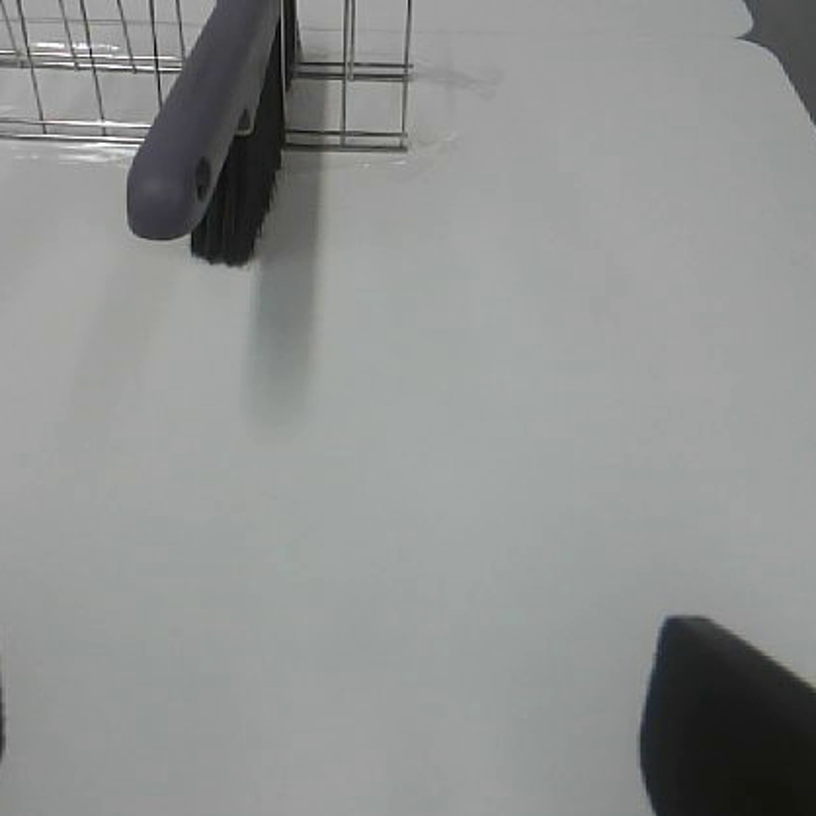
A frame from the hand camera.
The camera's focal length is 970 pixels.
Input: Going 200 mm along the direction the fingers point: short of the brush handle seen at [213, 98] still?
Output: yes
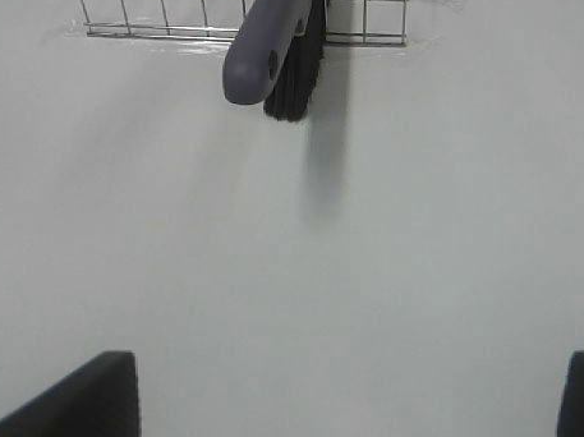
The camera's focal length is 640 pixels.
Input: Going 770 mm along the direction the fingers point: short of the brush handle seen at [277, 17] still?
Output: no
